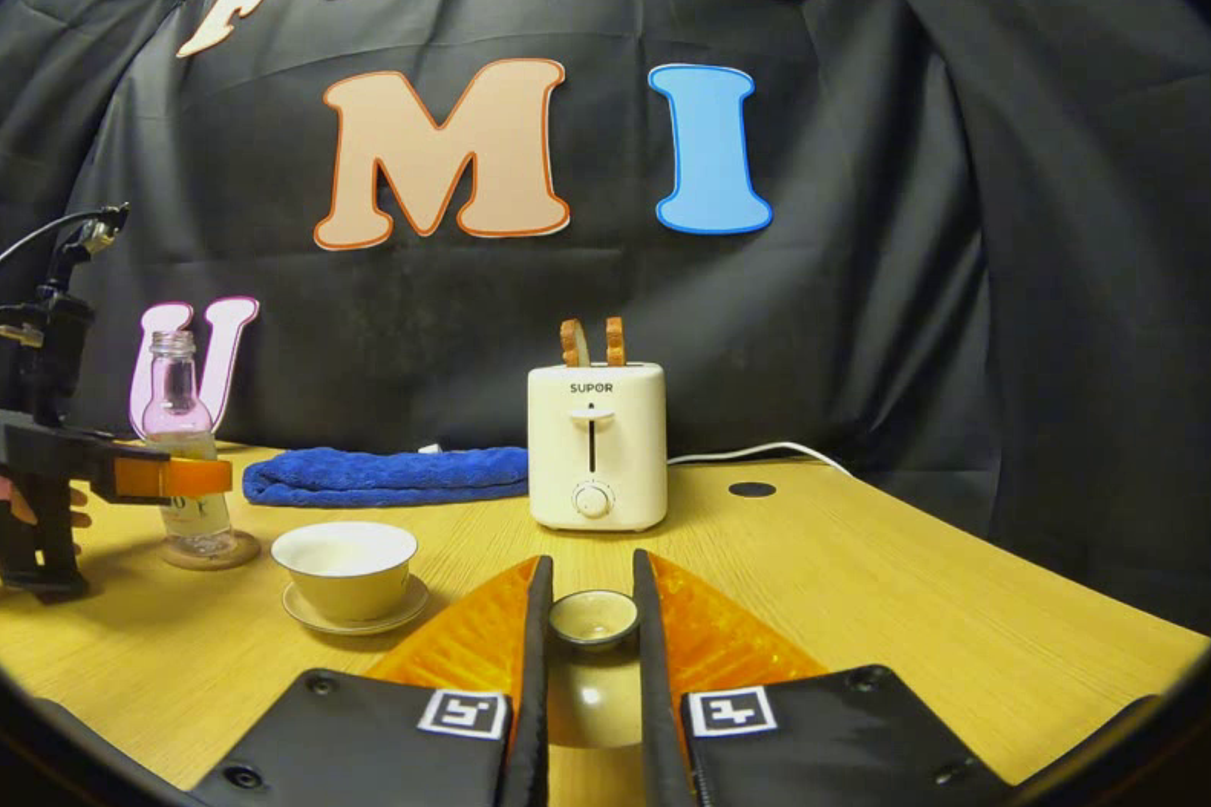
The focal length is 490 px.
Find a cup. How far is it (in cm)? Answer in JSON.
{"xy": [342, 556], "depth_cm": 24.7}
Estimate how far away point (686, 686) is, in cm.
7.5
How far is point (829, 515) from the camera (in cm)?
41.7
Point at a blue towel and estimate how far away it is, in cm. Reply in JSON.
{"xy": [314, 477], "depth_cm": 47.3}
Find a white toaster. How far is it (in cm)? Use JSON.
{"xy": [593, 403], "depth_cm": 42.1}
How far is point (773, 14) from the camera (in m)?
0.676
